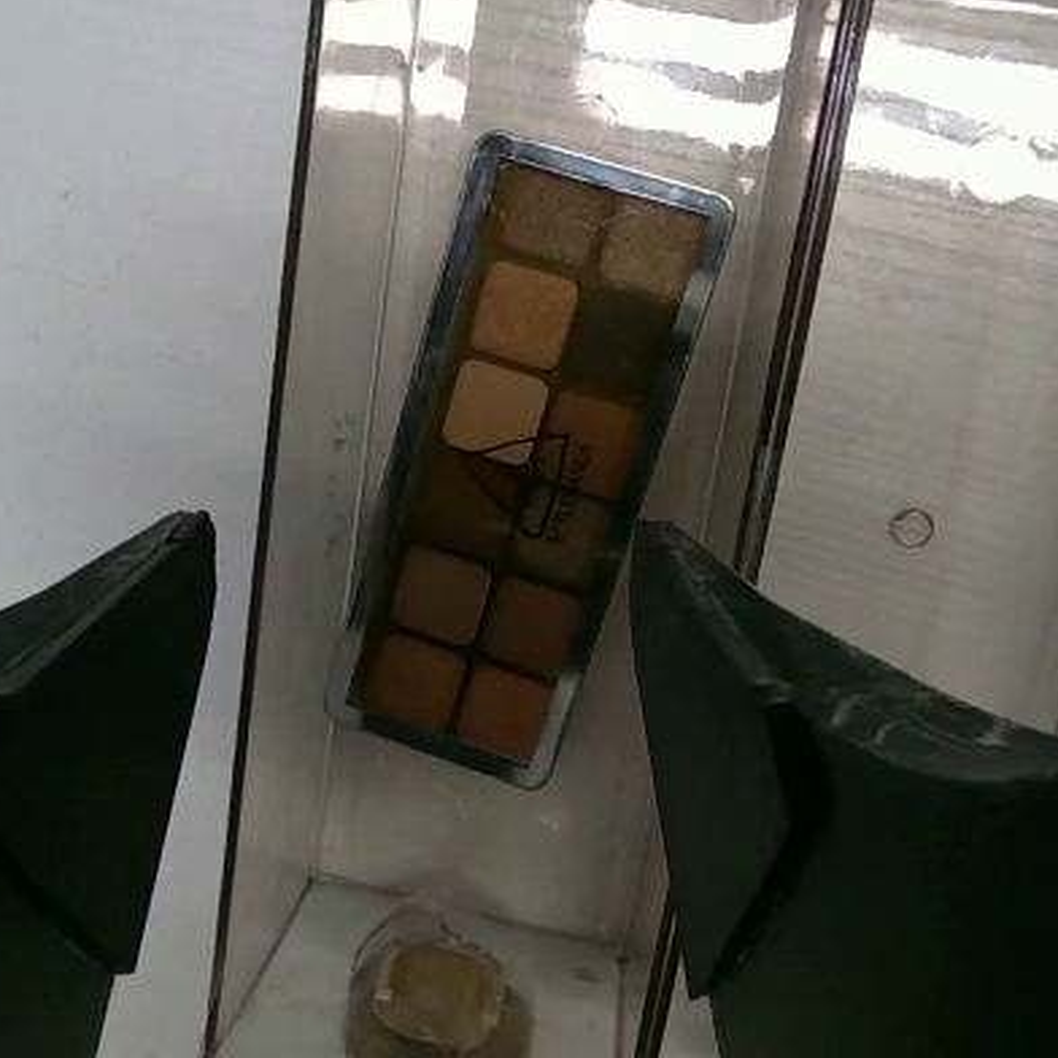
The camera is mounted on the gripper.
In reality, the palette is five centimetres wide.
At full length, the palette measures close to thirteen centimetres.
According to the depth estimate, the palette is twenty-one centimetres from the camera.
